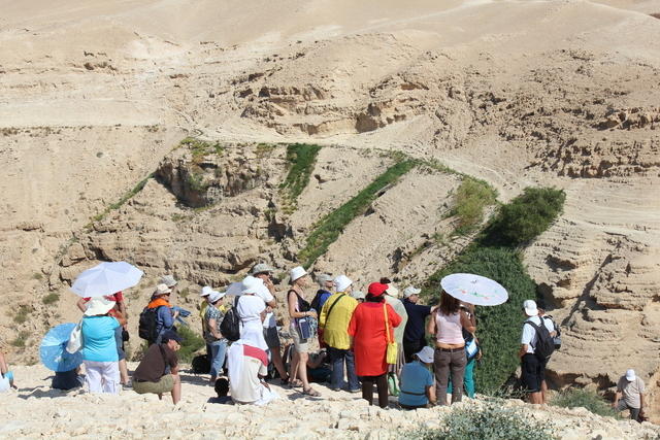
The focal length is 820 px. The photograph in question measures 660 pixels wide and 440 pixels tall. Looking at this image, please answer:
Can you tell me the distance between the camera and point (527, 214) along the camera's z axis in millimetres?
14438

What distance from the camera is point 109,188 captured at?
2477 centimetres

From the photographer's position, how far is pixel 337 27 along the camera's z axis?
32188mm

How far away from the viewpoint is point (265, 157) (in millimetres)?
21828

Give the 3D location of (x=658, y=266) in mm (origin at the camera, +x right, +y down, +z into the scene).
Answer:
(5114, 723, 12695)

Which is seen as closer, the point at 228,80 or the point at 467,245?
the point at 467,245

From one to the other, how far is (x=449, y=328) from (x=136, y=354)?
853 cm

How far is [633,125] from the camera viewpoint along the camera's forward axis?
16.4 m

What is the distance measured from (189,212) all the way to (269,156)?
285cm

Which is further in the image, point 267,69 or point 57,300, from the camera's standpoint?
point 267,69

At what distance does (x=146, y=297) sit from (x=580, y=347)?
466 inches

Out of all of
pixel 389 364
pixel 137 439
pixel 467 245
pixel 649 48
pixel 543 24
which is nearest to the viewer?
pixel 137 439

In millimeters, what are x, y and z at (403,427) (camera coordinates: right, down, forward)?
(639, 1796, 7066)

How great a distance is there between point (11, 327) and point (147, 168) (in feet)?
20.9

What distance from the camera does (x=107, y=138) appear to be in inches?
1023

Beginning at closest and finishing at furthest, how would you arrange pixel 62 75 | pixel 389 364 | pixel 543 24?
pixel 389 364 < pixel 543 24 < pixel 62 75

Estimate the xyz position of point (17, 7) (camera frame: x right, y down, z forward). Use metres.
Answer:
(-16.61, -11.28, 43.28)

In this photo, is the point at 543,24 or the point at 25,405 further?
the point at 543,24

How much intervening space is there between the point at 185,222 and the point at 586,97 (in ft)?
35.7

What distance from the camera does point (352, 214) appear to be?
1877 centimetres

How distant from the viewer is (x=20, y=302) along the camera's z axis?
71.7 ft

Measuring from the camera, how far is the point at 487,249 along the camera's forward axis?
14125mm

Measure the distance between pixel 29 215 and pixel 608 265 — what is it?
16.9m
